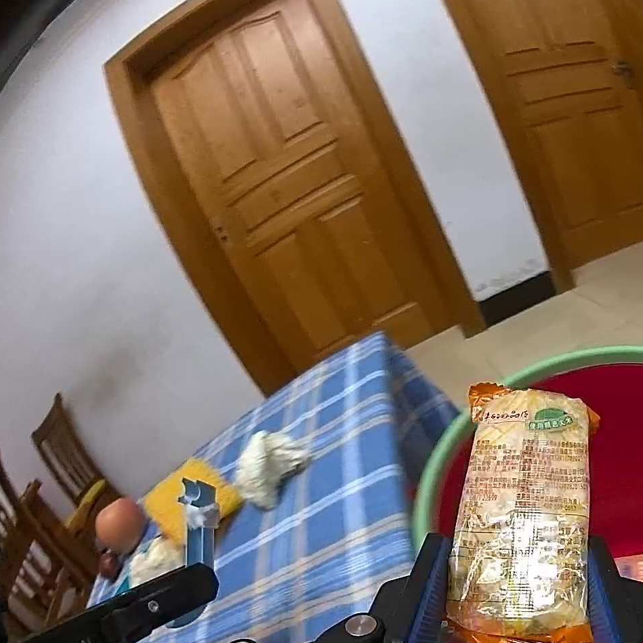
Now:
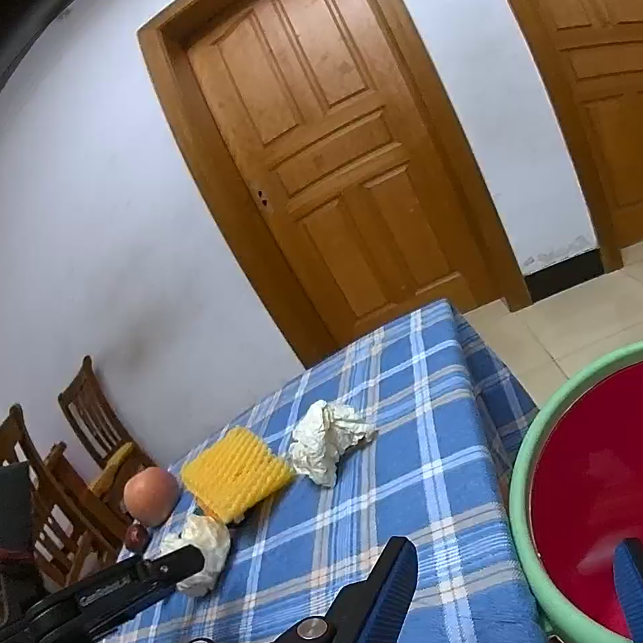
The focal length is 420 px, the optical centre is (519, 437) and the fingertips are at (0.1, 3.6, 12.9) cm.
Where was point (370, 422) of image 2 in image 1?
[306, 449]
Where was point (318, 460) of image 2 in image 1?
[259, 484]
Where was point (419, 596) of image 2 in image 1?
[338, 597]
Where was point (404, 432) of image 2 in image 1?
[334, 456]
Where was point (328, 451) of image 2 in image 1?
[268, 477]
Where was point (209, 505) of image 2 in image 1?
[170, 529]
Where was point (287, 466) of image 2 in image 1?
[236, 492]
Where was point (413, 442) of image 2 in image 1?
[340, 464]
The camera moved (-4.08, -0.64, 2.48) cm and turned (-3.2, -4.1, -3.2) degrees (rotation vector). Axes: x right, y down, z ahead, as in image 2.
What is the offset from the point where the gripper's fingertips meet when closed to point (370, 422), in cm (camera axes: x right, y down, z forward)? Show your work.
In image 1: (306, 449)
Lens distortion: too large to triangulate
Estimated depth ≈ 31.3 cm
Right of the camera ≈ -11.6 cm
Down from the camera ≈ -1.2 cm
From the fingertips = (right, down, depth) - fingertips = (-11.6, -1.2, 31.3) - (0.1, 3.6, 12.9) = (-11.7, -4.8, 18.4) cm
Between the fingers? no
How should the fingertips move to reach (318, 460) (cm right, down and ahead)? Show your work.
In image 1: (259, 484)
Lens distortion: too large to triangulate
Estimated depth ≈ 26.1 cm
Right of the camera ≈ -13.6 cm
Down from the camera ≈ 1.6 cm
From the fingertips = (right, down, depth) - fingertips = (-13.6, 1.6, 26.1) - (0.1, 3.6, 12.9) = (-13.7, -2.0, 13.2) cm
Between the fingers? no
